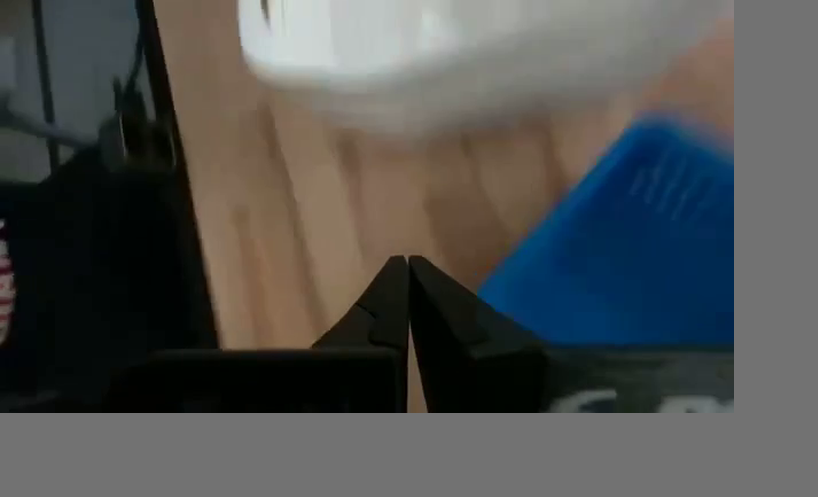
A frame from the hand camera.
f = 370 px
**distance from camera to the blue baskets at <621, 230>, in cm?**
around 20.1 centimeters

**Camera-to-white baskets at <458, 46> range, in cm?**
around 14.0 centimeters

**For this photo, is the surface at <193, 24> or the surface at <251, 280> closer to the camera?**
the surface at <251, 280>

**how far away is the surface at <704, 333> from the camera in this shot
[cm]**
around 18.4 centimeters

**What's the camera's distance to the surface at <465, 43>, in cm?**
around 14.0 centimeters

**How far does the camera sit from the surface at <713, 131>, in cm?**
around 19.1 centimeters

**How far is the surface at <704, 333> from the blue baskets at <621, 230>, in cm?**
around 6.1 centimeters

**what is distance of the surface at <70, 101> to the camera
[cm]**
around 39.1 centimeters

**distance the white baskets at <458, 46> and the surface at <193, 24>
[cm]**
around 30.7 centimeters

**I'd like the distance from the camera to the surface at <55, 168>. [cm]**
around 38.5 centimeters

